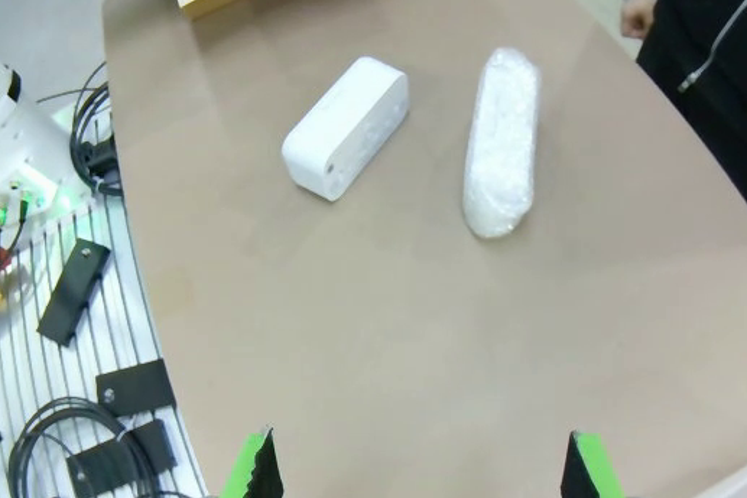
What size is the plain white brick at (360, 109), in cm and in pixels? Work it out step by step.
True size ≈ 14.3 cm
Endpoints: (298, 185), (394, 68)
Apparent size = √((394 − 298)² + (185 − 68)²) = 151 px
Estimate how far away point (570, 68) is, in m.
0.536
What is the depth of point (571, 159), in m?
0.494
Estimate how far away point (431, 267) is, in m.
0.463
